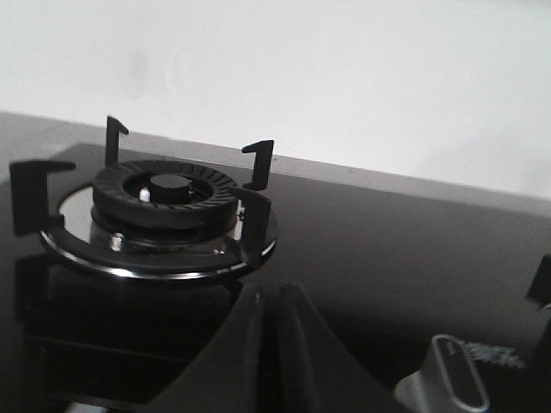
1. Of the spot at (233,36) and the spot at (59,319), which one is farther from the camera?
spot at (233,36)
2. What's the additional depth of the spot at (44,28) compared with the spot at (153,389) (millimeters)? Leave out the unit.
370
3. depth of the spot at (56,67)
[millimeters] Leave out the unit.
587
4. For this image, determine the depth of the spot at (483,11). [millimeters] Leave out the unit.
527
